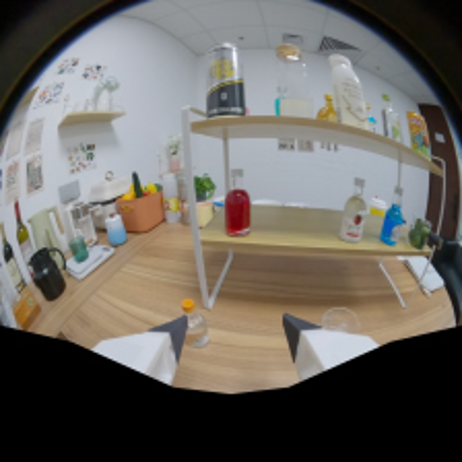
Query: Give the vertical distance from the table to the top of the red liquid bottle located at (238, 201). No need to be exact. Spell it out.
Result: Twenty-five centimetres
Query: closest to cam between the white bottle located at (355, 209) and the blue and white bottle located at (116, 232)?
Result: The white bottle
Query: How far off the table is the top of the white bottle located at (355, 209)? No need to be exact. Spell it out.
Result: Twenty-four centimetres
